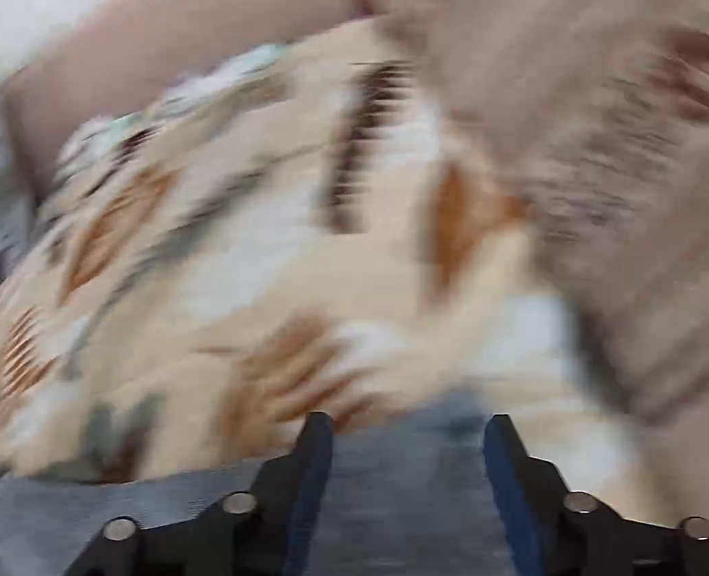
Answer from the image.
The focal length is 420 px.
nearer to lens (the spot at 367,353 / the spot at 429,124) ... spot at 367,353
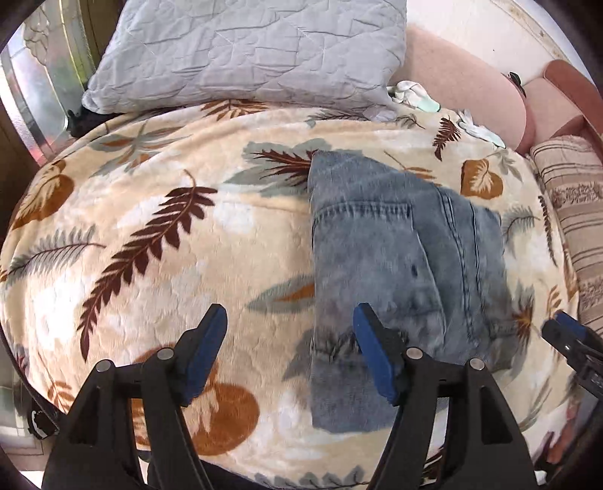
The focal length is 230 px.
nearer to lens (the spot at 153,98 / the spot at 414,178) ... spot at 414,178
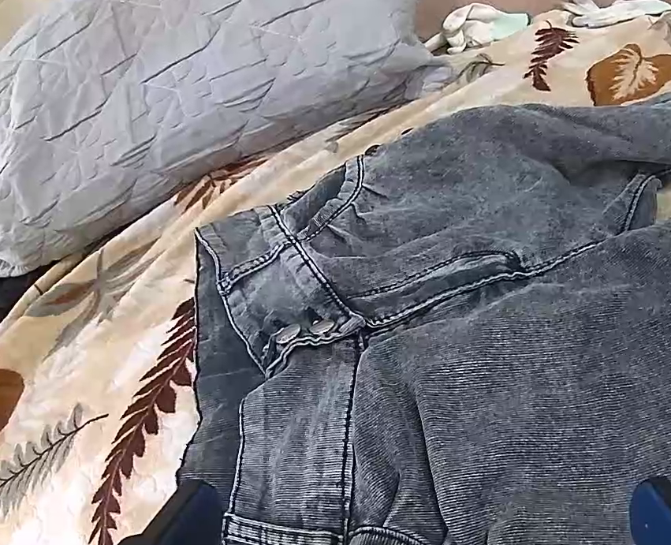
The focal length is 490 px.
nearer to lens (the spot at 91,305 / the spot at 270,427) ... spot at 270,427
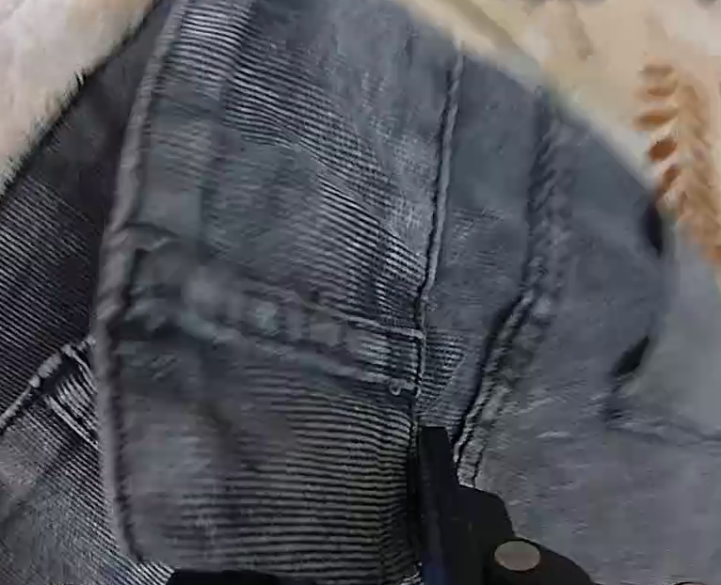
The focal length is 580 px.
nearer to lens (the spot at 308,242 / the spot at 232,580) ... spot at 232,580
